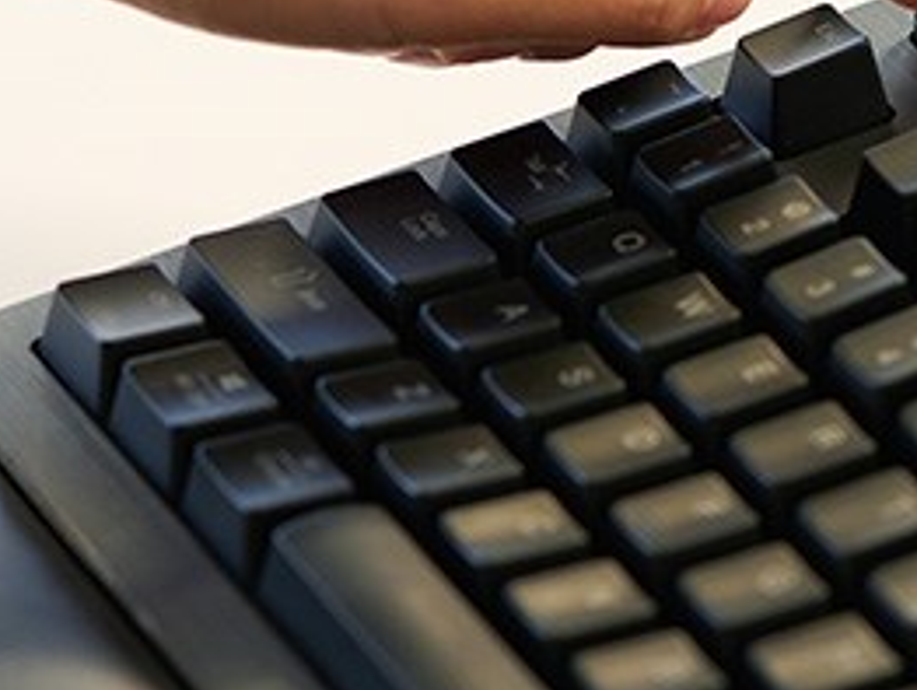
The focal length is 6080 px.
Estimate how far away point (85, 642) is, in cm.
84.5
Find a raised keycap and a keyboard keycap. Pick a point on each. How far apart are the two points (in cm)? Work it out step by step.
Raised keycap: at (806, 82), depth ≈ 90.4 cm
Keyboard keycap: at (281, 302), depth ≈ 87.4 cm
Offset across the image ≈ 8.4 cm
Depth offset = 90.4 - 87.4 = 3.0 cm
Straight-line distance = √(offset across the image² + depth offset²) = √(8.4² + 3.0²) = 8.9 cm
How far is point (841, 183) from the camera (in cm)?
89.7
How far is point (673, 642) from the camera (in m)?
0.82
